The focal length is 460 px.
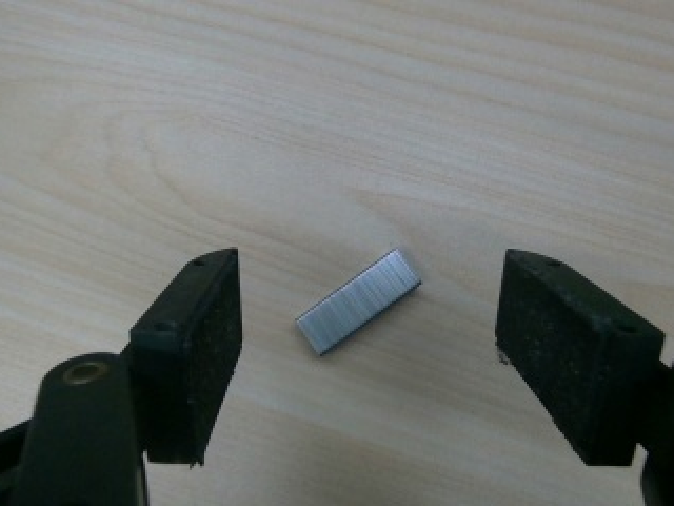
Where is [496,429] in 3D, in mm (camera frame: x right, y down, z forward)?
(46, 51, 133)

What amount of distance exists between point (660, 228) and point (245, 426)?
0.140 meters

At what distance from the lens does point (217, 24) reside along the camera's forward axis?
0.155 m

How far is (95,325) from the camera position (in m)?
0.138

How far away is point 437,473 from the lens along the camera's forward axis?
13.1cm

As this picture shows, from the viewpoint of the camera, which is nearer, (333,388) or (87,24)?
(333,388)

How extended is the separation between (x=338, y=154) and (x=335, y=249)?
31 millimetres

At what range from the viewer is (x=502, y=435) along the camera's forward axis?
133 millimetres

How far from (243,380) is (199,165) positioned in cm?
6.9

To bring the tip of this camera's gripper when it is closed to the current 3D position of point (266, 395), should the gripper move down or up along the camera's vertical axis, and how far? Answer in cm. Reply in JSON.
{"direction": "down", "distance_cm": 3.6}

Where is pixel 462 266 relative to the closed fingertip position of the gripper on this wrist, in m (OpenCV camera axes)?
(0.031, -0.002, 0.028)

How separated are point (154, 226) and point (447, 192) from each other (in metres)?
0.093

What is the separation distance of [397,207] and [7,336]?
0.127 metres

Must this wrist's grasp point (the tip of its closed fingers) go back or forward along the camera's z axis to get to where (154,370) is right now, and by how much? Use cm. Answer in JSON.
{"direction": "back", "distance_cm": 4.6}

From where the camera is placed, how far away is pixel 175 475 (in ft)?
0.431

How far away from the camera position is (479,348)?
137mm

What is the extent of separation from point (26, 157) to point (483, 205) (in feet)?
0.487

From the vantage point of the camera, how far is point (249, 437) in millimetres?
133

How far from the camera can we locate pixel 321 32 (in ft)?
0.504

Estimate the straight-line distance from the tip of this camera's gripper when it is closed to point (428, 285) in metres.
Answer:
0.034

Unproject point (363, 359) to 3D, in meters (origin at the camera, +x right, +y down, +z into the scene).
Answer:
(0.008, 0.032, 0.136)

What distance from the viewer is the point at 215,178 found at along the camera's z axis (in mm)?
146

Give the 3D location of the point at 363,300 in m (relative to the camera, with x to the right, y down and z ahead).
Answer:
(0.007, 0.014, 0.131)
